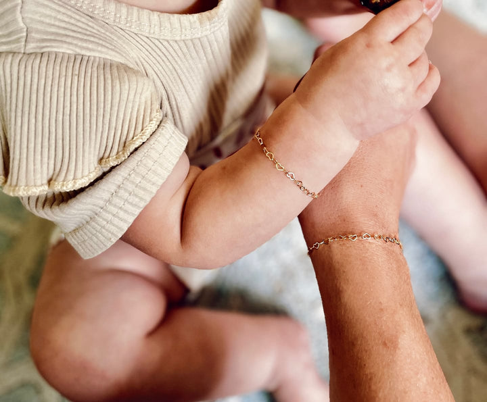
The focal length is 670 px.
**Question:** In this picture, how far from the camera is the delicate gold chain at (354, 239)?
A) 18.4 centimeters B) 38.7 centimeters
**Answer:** B

